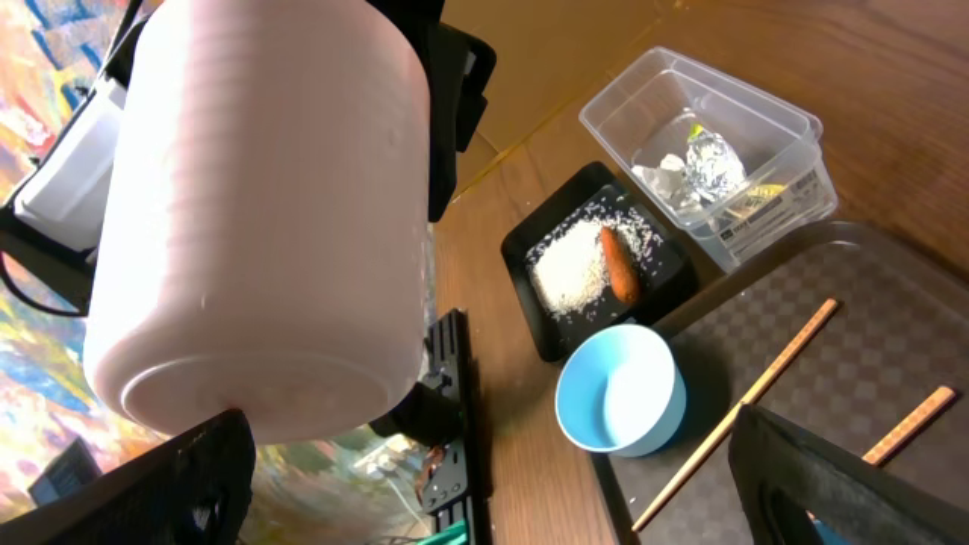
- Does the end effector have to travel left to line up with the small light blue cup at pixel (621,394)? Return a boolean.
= False
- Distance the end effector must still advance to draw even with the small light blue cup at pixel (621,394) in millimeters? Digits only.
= 309
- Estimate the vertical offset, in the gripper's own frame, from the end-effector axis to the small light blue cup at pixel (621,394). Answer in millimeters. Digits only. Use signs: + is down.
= 234
